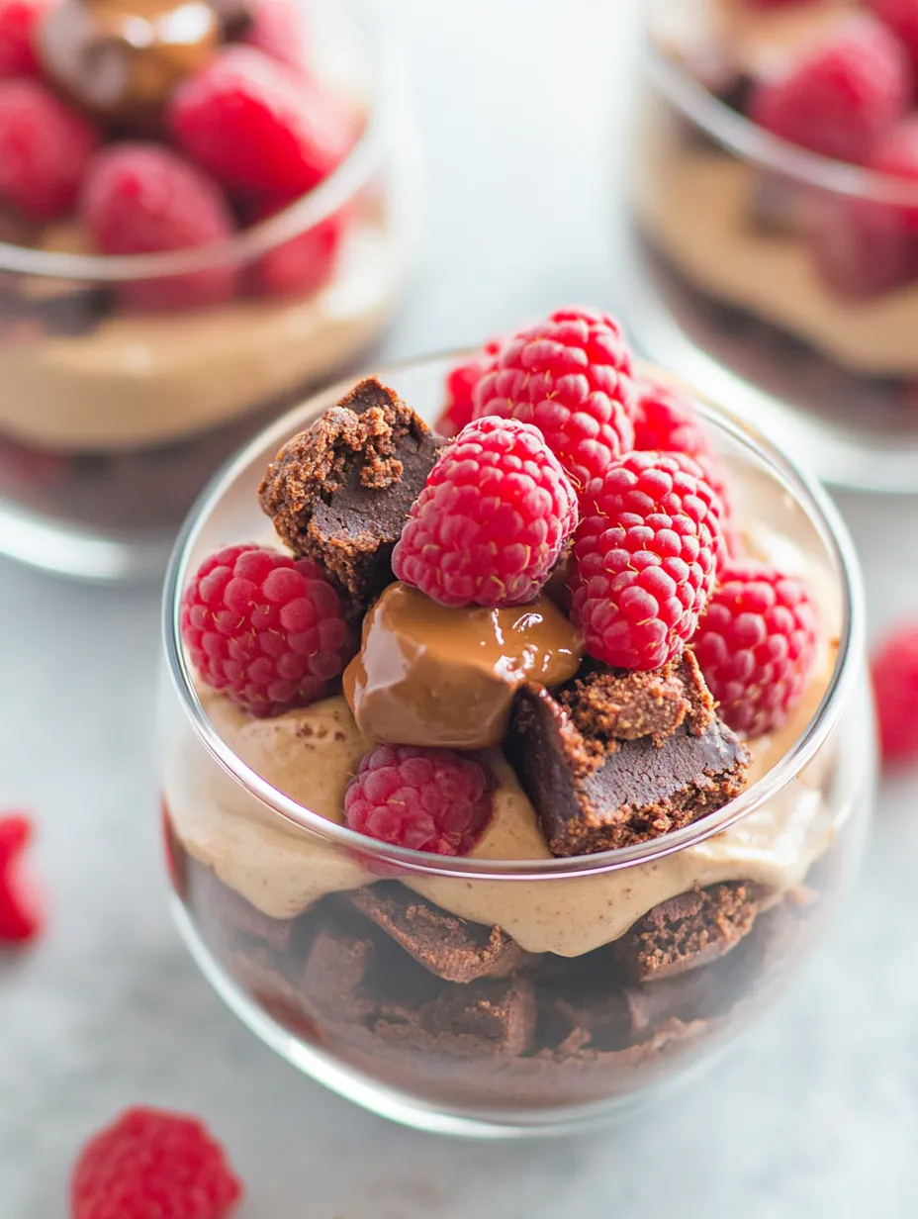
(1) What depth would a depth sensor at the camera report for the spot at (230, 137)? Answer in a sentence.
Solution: In camera coordinates, the spot at (230, 137) has a depth of 34.6 centimetres.
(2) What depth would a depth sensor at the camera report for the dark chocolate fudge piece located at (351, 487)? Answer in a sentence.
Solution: In camera coordinates, the dark chocolate fudge piece located at (351, 487) has a depth of 26.0 centimetres.
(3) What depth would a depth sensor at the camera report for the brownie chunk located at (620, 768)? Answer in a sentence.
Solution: In camera coordinates, the brownie chunk located at (620, 768) has a depth of 25.0 centimetres.
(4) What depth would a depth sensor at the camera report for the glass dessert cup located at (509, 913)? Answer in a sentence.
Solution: In camera coordinates, the glass dessert cup located at (509, 913) has a depth of 24.8 centimetres.
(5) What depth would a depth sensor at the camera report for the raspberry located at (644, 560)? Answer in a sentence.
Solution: In camera coordinates, the raspberry located at (644, 560) has a depth of 25.2 centimetres.
